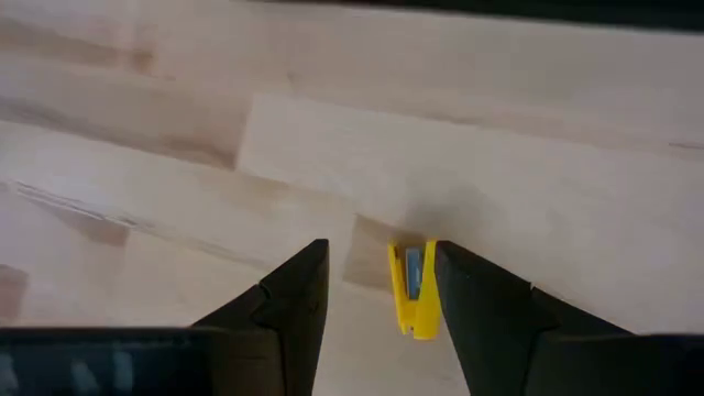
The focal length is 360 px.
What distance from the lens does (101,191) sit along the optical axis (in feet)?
0.694

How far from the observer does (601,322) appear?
6.0cm

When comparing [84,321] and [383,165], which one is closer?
[383,165]

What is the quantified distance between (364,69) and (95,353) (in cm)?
16.8

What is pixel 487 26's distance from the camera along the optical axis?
0.166 meters

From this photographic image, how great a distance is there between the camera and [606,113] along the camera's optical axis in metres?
0.150

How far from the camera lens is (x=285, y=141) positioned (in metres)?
0.185

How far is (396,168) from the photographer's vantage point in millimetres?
169

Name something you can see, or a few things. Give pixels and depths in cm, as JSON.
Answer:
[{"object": "yellow stapler", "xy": [415, 288], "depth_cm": 14.6}]

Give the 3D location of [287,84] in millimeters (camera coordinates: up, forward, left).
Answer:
(62, 188, 36)

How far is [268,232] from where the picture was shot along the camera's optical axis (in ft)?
0.597

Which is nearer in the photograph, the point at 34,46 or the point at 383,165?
the point at 383,165

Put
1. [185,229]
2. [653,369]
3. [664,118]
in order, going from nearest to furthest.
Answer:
[653,369]
[664,118]
[185,229]

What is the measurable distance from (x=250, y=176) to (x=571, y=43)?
16.5cm

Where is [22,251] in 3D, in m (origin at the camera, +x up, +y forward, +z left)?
(-0.031, 0.221, 0.209)

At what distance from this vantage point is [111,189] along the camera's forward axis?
210 millimetres

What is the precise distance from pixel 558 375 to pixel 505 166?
11.8 centimetres

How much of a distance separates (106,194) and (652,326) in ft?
0.919
